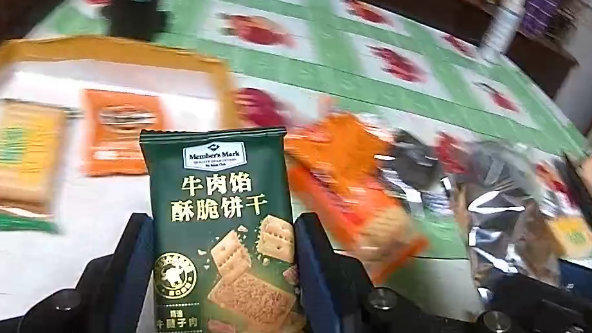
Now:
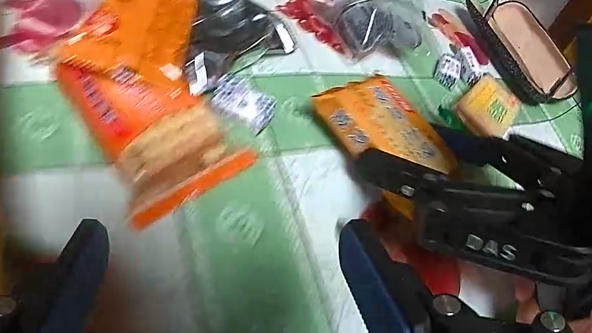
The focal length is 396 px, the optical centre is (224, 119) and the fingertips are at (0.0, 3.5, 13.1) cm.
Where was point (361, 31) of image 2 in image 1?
[485, 173]
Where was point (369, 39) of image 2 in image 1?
[491, 180]
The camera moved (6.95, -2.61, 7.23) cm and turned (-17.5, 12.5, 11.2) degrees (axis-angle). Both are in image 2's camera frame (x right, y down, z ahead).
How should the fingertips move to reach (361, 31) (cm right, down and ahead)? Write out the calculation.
In image 1: (485, 173)
Lens distortion: too large to triangulate
Depth ~ 27.9 cm
Right of the camera ~ 10.3 cm
Down from the camera ~ -6.6 cm
Offset = (right, down, depth) - fingertips = (10.3, -6.6, 27.9) - (0.0, 3.5, 13.1) = (10.3, -10.1, 14.8) cm
If I closed now, would that point be between the fingertips? no
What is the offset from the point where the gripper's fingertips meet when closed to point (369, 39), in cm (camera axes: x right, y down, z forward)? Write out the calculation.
In image 1: (491, 180)
Lens distortion: too large to triangulate
Depth ~ 28.0 cm
Right of the camera ~ 11.0 cm
Down from the camera ~ -6.0 cm
Offset = (right, down, depth) - fingertips = (11.0, -6.0, 28.0) - (0.0, 3.5, 13.1) = (11.0, -9.5, 14.9) cm
If I closed now, would that point be between the fingertips? no
